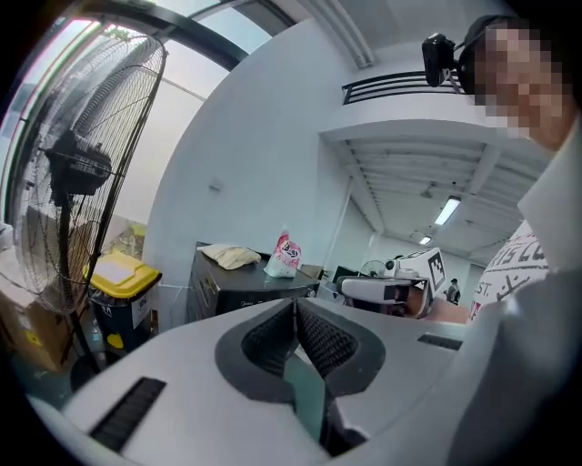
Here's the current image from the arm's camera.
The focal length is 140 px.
In this photo, of the surface at (366, 217) and the surface at (198, 148), the more distant one is the surface at (366, 217).
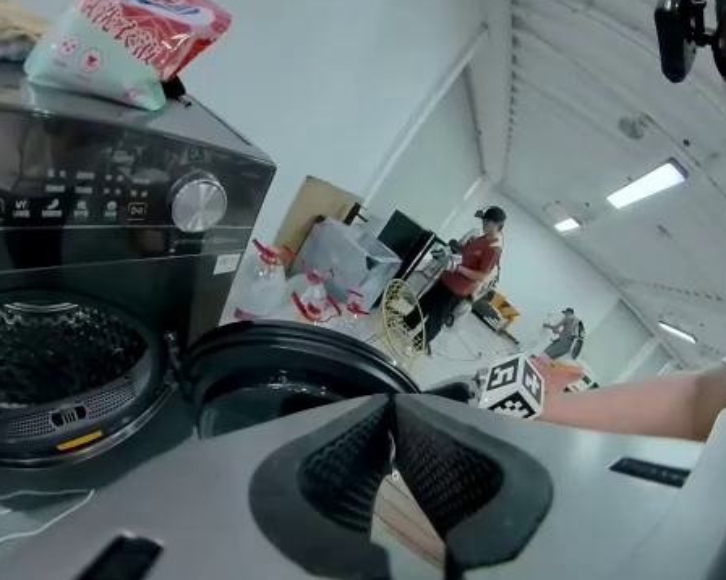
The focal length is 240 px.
In this photo, of the surface at (488, 75) and the surface at (514, 106), the more distant one is the surface at (514, 106).
